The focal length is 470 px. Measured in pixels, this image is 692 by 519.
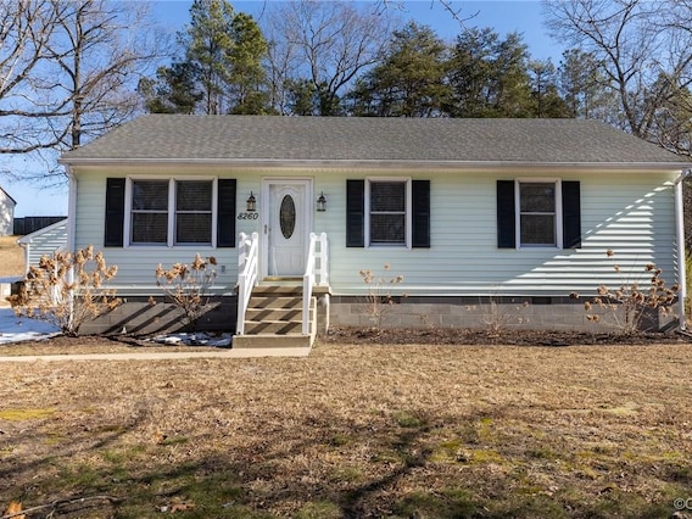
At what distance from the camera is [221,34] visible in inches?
958

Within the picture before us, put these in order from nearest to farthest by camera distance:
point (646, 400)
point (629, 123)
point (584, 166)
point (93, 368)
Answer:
point (646, 400)
point (93, 368)
point (584, 166)
point (629, 123)

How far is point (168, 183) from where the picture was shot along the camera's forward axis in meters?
9.47

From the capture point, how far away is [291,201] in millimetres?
9641

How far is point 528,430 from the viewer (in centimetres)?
353

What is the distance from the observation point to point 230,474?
284 cm

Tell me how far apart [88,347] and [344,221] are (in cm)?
498

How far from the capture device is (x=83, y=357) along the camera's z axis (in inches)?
270

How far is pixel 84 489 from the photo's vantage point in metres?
2.66

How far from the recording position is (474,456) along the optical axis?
3.06 m

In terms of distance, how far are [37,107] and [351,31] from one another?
15531 mm

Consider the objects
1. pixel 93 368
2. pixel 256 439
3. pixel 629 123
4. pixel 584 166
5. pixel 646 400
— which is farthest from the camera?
pixel 629 123

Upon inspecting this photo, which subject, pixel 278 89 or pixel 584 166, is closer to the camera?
pixel 584 166

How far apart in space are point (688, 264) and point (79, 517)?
13.6m

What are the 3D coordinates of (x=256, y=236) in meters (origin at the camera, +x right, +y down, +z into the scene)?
(-1.63, -0.41, 8.67)

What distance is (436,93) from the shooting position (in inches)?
891

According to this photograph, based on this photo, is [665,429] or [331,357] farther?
[331,357]

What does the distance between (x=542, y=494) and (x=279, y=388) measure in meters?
2.92

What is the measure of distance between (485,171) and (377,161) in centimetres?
215

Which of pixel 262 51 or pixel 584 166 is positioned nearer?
pixel 584 166

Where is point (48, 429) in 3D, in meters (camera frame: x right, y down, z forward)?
(-2.29, 1.31, 3.71)

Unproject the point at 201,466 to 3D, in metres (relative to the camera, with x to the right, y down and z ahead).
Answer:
(-0.90, 1.28, 2.97)

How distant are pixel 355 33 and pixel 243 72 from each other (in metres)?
6.01
